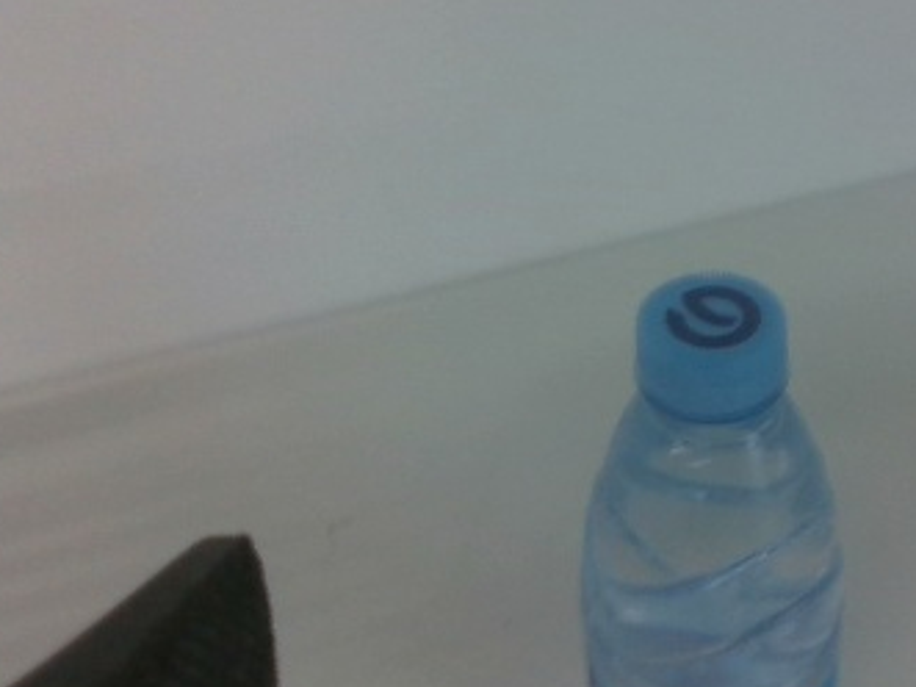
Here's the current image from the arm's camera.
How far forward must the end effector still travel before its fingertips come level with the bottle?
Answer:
Approx. 142 mm.
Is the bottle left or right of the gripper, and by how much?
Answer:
I'd say 16 mm right.
